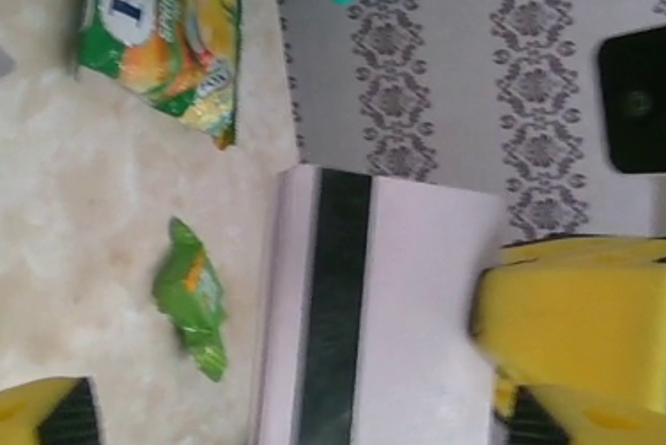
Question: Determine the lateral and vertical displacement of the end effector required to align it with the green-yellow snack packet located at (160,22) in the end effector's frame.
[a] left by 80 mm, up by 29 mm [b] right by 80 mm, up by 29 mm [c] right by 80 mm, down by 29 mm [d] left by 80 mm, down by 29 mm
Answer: d

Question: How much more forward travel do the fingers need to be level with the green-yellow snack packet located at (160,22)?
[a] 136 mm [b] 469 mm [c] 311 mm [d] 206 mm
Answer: c

